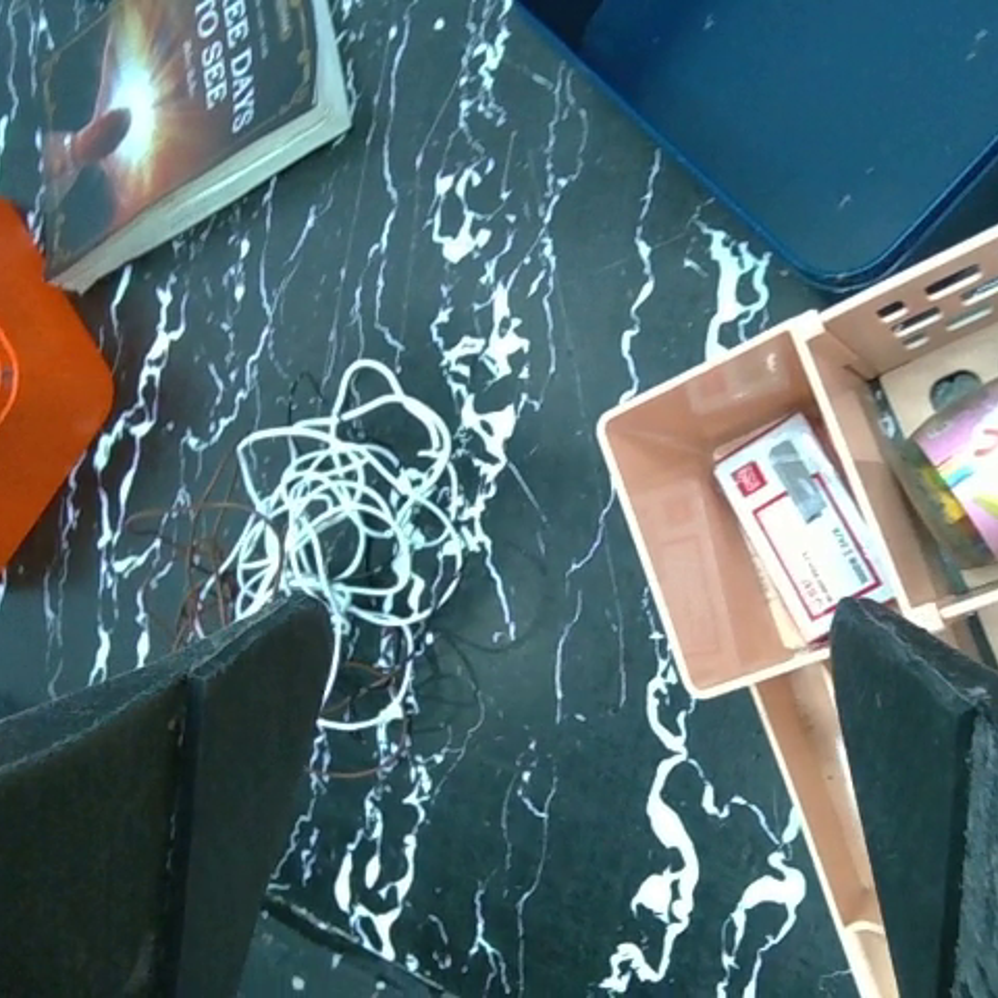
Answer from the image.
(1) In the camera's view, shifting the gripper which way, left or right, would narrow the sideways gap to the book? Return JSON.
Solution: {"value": "left"}
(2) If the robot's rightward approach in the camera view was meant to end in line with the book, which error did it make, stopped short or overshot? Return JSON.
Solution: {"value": "overshot"}
